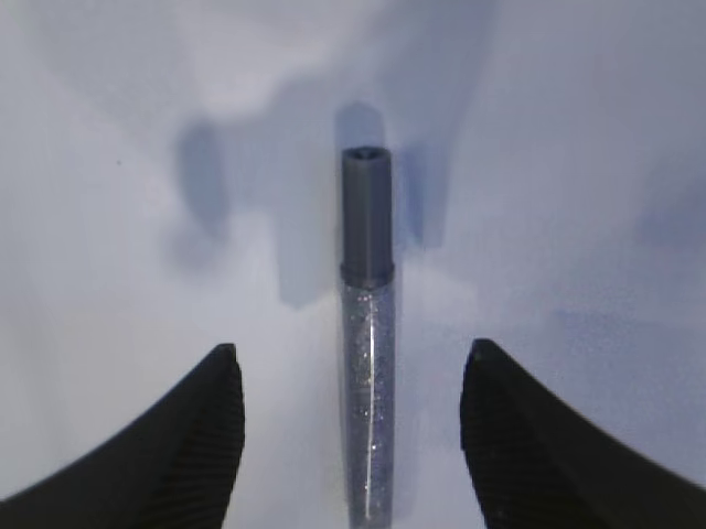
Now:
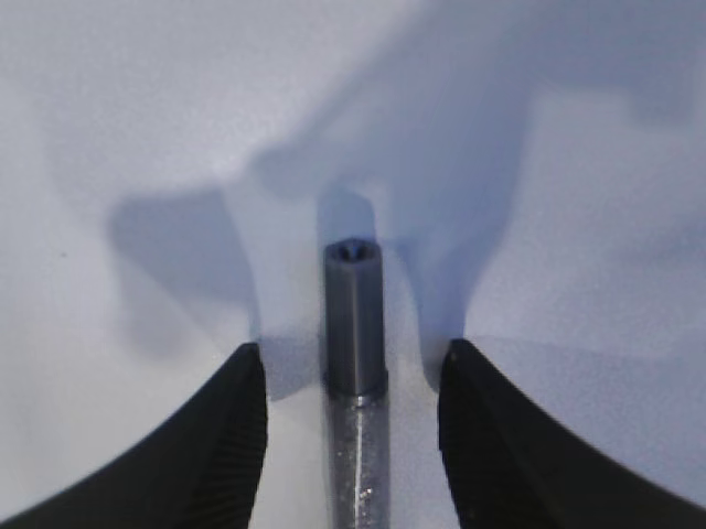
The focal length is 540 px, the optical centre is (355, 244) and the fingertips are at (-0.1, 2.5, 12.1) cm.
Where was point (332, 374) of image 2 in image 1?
[347, 262]
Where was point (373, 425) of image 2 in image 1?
[382, 307]
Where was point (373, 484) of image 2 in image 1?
[381, 362]
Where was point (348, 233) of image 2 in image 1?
[360, 141]
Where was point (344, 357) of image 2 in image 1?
[357, 245]
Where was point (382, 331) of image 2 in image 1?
[390, 223]
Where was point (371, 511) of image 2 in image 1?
[380, 388]
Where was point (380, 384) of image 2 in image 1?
[388, 272]
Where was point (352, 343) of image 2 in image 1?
[365, 231]
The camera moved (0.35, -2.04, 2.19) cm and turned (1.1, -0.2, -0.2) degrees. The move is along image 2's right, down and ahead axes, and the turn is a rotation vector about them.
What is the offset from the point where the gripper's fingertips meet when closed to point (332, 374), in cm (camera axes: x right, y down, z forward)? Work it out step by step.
Same point in image 1: (347, 262)
Lens distortion: small
With the camera's turn undone = (347, 262) rotated by (-1.1, 0.2, 0.2) degrees = (349, 272)
Disparity in y = 272 - 374 = -102 px
Pixels from centre = 272 - 244 = 28 px
Depth = (focal length * move down - pixels from centre * move ahead) / disparity = (540 * (-2.04) - 28 * 2.19) / (-102) = (-1101.6 - 61.32) / (-102) = -1162.92 / (-102) = 11.4 cm
Right of the camera = (x - centre x) * depth / focal length = (332 - 355) * 11.4 / 540 = -0.5 cm
Down from the camera = (y - centre y) * depth / focal length = (374 - 244) * 11.4 / 540 = 2.7 cm
From the fingertips = (right, down, depth) - fingertips = (-0.5, 2.7, 11.4) - (-0.1, 2.5, 12.1) = (-0.4, 0.2, -0.7) cm
Is that point where the fingertips would close? yes
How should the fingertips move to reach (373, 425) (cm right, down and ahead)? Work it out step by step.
Same point in image 1: (382, 307)
Lens distortion: small
With the camera's turn undone = (382, 307) rotated by (-1.1, 0.2, 0.2) degrees = (384, 318)
Disparity in y = 318 - 425 = -107 px
Pixels from centre = 318 - 244 = 74 px
Depth = (focal length * move down - pixels from centre * move ahead) / disparity = (540 * (-2.04) - 74 * 2.19) / (-107) = (-1101.6 - 162.06) / (-107) = -1263.66 / (-107) = 11.8 cm
Right of the camera = (x - centre x) * depth / focal length = (373 - 355) * 11.8 / 540 = 0.4 cm
Down from the camera = (y - centre y) * depth / focal length = (425 - 244) * 11.8 / 540 = 4.0 cm
From the fingertips = (right, down, depth) - fingertips = (0.4, 4.0, 11.8) - (-0.1, 2.5, 12.1) = (0.5, 1.5, -0.3) cm
Is that point where the fingertips would close? maybe
